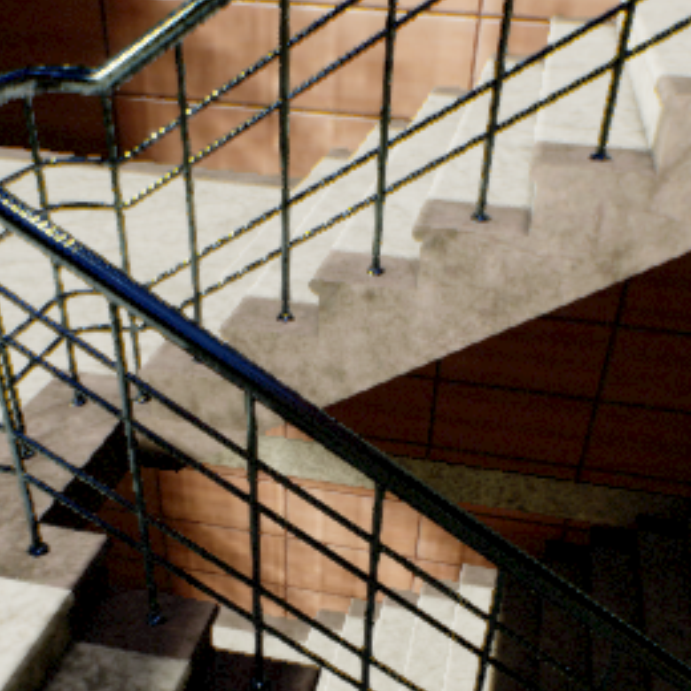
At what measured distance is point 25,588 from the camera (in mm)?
2003

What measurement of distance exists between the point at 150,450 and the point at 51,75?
111cm

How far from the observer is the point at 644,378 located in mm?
5231

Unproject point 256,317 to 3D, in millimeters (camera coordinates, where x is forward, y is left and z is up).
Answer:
(2624, 269, 60)

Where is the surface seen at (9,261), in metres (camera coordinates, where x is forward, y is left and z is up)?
(3.89, 1.48, 0.33)

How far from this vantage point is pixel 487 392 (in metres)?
5.48

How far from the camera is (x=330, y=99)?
16.3 ft

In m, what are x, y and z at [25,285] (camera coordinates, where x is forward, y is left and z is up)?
(3.66, 1.33, 0.21)

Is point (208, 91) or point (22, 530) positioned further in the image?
point (208, 91)

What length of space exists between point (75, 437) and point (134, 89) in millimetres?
3060

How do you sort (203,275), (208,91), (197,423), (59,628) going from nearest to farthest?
(197,423) < (59,628) < (203,275) < (208,91)

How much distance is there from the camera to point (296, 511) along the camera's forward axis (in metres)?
6.21

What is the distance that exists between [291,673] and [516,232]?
4.33 ft

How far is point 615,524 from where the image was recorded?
5.66 meters

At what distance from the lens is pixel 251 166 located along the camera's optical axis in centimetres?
521

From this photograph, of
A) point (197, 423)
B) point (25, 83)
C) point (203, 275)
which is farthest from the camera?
point (203, 275)

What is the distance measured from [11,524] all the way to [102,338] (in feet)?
3.71

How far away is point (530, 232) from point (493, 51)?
272 centimetres

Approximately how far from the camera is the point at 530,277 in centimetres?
231

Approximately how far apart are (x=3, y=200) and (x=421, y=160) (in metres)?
2.11

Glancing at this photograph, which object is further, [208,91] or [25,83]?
[208,91]

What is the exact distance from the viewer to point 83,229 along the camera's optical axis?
428 cm

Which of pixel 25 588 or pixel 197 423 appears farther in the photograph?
pixel 25 588
